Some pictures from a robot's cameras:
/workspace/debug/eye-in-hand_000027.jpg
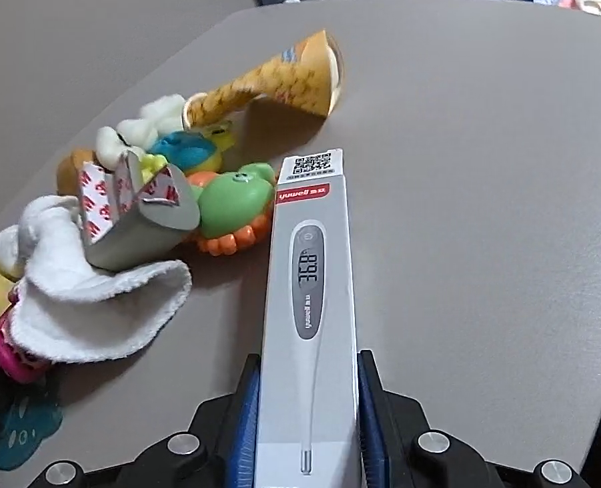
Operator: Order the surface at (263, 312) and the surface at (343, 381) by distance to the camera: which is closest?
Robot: the surface at (343, 381)
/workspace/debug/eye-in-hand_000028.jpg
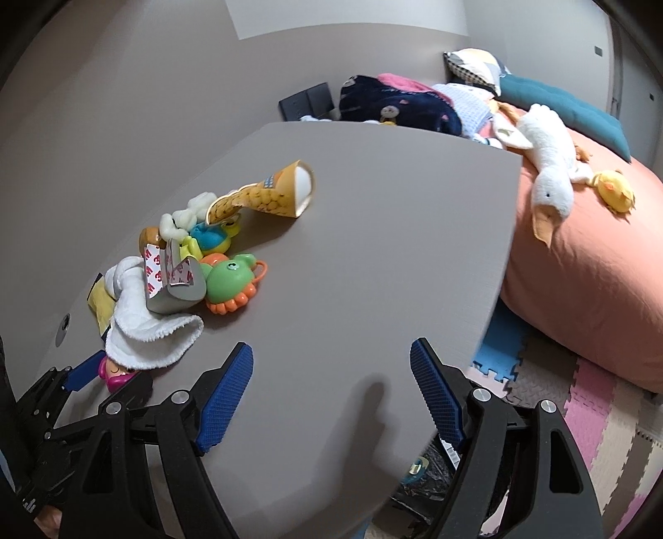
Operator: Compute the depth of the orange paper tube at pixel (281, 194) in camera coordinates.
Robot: 0.193 meters
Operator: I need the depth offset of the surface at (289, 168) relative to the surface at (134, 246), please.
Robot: -0.101 meters
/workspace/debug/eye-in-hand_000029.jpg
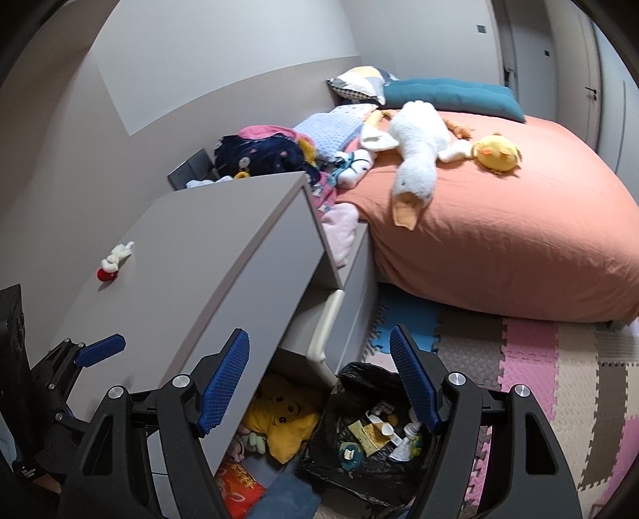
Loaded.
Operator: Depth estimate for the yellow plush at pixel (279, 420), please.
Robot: 0.703 meters
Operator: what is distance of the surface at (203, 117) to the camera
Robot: 0.659 meters
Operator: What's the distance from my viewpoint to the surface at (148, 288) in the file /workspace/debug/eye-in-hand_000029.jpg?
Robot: 0.297 meters
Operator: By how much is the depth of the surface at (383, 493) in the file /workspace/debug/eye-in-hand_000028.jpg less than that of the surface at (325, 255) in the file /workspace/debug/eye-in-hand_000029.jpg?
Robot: 0.424 meters
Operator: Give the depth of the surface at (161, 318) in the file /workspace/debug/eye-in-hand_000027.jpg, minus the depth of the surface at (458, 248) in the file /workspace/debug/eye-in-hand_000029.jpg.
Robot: -0.493 meters
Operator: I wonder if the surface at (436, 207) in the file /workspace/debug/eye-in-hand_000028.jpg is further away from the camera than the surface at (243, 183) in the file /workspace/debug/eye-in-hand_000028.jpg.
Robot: no
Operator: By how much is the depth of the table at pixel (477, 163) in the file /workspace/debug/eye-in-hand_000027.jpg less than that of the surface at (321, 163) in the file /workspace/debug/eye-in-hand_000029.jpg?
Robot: 0.622 meters
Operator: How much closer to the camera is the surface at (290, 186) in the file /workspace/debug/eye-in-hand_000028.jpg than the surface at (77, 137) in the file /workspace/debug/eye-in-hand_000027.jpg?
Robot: 0.204 meters
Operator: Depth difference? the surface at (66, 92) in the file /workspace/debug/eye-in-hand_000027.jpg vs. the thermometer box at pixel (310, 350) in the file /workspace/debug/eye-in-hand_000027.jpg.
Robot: 0.274 meters
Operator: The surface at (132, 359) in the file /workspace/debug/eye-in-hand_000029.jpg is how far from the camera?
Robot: 0.215 meters
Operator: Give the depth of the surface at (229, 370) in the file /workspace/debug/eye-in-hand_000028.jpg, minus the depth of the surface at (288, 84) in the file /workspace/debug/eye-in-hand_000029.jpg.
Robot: -0.927 meters
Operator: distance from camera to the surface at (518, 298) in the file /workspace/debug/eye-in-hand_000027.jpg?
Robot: 0.131 meters
